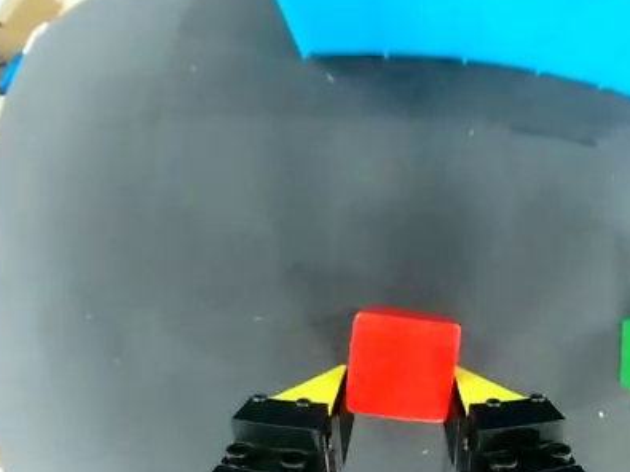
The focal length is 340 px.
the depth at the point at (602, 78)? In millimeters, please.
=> Approx. 98 mm
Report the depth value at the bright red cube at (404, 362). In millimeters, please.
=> Approx. 83 mm
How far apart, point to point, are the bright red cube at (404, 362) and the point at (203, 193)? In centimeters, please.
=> Approx. 10.4 cm
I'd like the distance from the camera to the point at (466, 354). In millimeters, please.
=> Approx. 106 mm
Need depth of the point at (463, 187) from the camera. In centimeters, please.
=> Approx. 11.5 cm
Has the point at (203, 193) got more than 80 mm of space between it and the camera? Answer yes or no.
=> Yes
